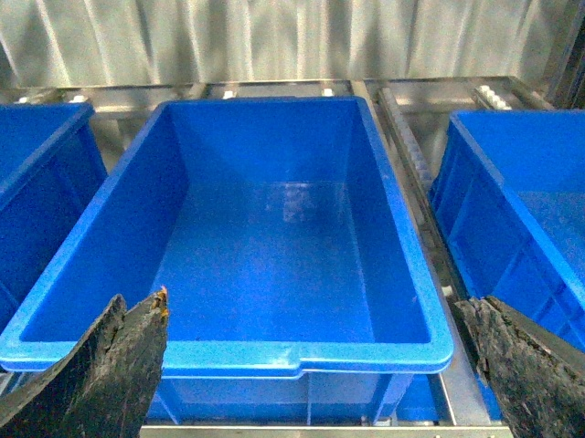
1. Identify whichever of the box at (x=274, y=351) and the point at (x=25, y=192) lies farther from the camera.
point at (x=25, y=192)
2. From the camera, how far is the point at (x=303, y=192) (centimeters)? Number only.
73.0
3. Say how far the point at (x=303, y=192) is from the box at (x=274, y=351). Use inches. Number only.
19.2
